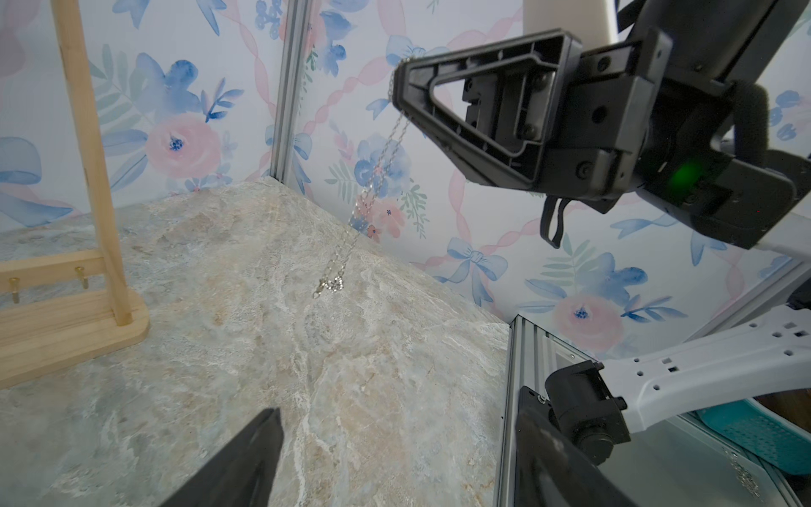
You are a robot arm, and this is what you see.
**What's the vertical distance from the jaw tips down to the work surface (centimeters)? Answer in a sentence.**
I'd estimate 26.1cm.

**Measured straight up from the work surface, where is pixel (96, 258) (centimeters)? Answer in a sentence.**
Its height is 9.3cm.

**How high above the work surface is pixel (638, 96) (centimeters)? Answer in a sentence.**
Its height is 37.2cm.

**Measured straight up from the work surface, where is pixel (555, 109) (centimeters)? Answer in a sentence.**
Its height is 35.7cm.

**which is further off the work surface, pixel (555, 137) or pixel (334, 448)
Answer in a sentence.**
It's pixel (555, 137).

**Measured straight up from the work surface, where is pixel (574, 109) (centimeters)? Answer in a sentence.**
It's 36.0cm up.

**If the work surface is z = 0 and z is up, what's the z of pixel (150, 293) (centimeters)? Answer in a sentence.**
It's 0.0cm up.

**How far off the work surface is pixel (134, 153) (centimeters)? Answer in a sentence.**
Its height is 7.1cm.

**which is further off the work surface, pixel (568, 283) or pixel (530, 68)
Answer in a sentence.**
It's pixel (530, 68).

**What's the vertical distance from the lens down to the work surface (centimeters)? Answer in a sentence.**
It's 35.0cm up.

